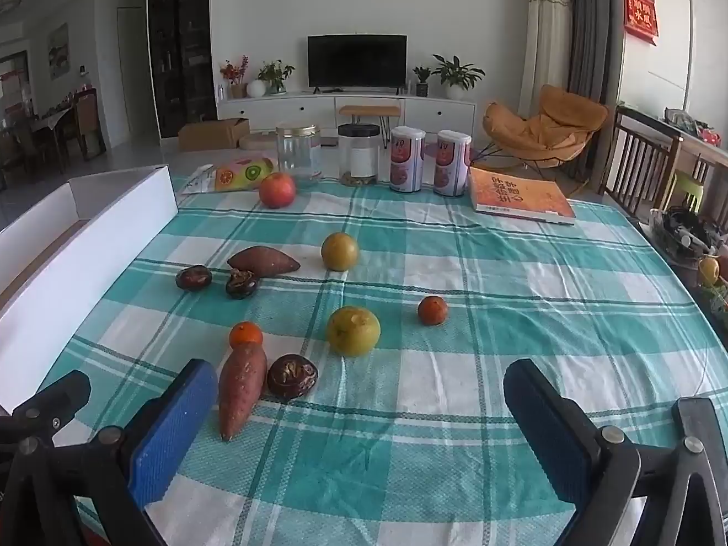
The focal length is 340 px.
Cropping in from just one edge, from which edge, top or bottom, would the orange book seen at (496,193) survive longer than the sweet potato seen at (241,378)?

bottom

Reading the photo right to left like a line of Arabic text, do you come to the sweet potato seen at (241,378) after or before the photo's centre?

after

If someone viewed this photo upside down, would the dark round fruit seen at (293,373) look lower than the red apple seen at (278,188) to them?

no

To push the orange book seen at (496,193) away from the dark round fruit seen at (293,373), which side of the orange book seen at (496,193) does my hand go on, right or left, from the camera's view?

left

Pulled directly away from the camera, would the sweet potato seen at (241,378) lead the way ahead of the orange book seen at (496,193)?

no

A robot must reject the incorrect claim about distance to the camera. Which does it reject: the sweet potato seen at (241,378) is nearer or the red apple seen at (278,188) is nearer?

the red apple is nearer

